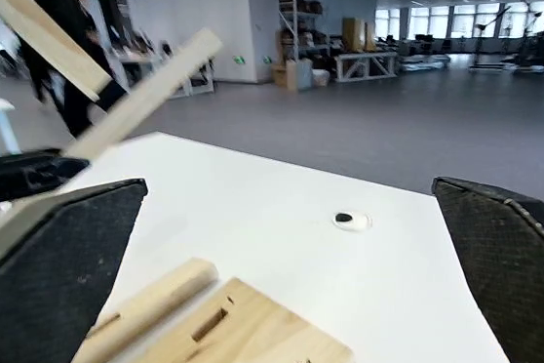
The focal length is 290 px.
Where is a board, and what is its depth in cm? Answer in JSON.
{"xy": [164, 296], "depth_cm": 29.0}
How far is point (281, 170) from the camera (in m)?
0.60
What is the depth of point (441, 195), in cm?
9.3
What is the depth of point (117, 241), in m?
0.08
